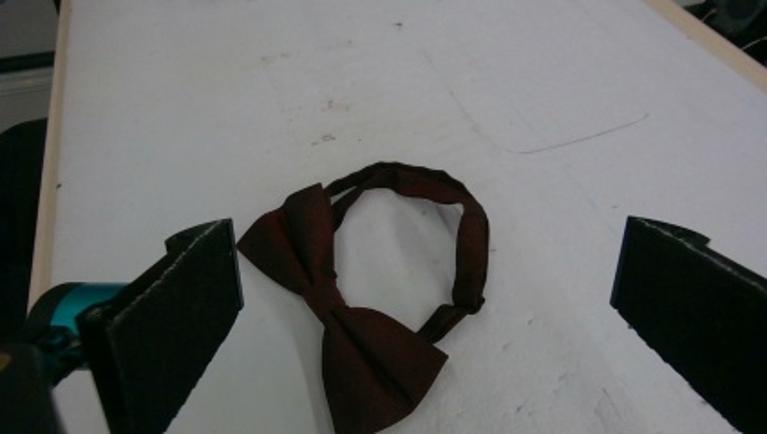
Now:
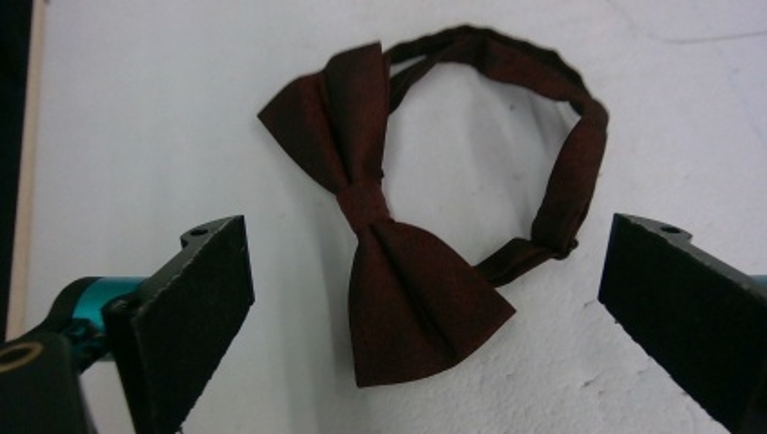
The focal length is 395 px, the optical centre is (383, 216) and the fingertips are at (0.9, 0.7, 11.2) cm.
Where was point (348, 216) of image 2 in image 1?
[313, 308]
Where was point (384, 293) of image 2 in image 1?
[348, 362]
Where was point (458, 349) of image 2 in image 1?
[412, 397]
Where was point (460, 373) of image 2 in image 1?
[419, 419]
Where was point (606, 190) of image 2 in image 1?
[501, 259]
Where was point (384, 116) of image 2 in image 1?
[331, 233]
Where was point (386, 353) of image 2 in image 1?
[357, 409]
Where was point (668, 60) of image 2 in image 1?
[523, 165]
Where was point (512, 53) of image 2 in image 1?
[415, 176]
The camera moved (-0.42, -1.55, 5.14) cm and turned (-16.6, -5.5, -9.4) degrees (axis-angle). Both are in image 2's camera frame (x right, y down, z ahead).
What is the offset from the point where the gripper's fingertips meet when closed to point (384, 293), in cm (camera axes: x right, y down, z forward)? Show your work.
Match in image 1: (348, 362)
Lens distortion: small
With the camera's turn undone = (348, 362) rotated by (16.6, 5.5, 9.4) degrees = (374, 237)
Parallax in y = 237 − 293 = -56 px
Pixels from centre = 237 − 216 = 21 px
Depth = (focal length × move down − pixels from centre × move ahead) / parallax = (395 × (-1.55) − 21 × 5.14) / (-56) = (-612.25 − 107.94) / (-56) = -720.19 / (-56) = 12.9 cm
Right of the camera = (x − centre x) × depth / focal length = (384 − 383) × 12.9 / 395 = 0.0 cm
Down from the camera = (y − centre y) × depth / focal length = (293 − 216) × 12.9 / 395 = 2.5 cm
From the fingertips = (right, down, depth) − fingertips = (0.0, 2.5, 12.9) − (0.9, 0.7, 11.2) = (-0.9, 1.8, 1.7) cm
Between the fingers? no
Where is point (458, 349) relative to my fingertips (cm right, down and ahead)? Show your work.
Match in image 1: (412, 397)
Lens distortion: small
With the camera's turn undone = (412, 397) rotated by (16.6, 5.5, 9.4) degrees = (428, 278)
Parallax in y = 278 − 349 = -71 px
Pixels from centre = 278 − 216 = 62 px
Depth = (focal length × move down − pixels from centre × move ahead) / parallax = (395 × (-1.55) − 62 × 5.14) / (-71) = (-612.25 − 318.68) / (-71) = -930.93 / (-71) = 13.1 cm
Right of the camera = (x − centre x) × depth / focal length = (458 − 383) × 13.1 / 395 = 2.5 cm
Down from the camera = (y − centre y) × depth / focal length = (349 − 216) × 13.1 / 395 = 4.4 cm
From the fingertips = (right, down, depth) − fingertips = (2.5, 4.4, 13.1) − (0.9, 0.7, 11.2) = (1.6, 3.7, 1.9) cm
Between the fingers? no
